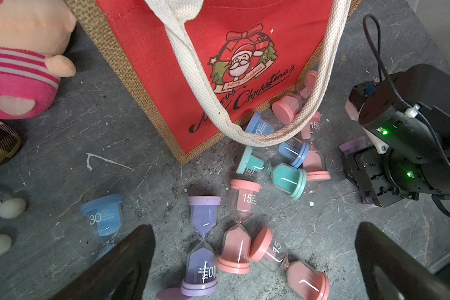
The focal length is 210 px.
Against the white plush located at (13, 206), is the canvas bag located at (181, 36) nearer to or farther from the camera? Reply closer or farther.
Closer

In the picture, would the pink plush doll be moved right or left to get to the canvas bag located at (181, 36)?
Right

Would moving the gripper left take it toward the white plush?
Yes

Should the pink plush doll go down or up in the frame in order to reach the white plush?
Down

Up or down in the image: which way must the white plush move to reach the canvas bag located at (181, 36)?
Up

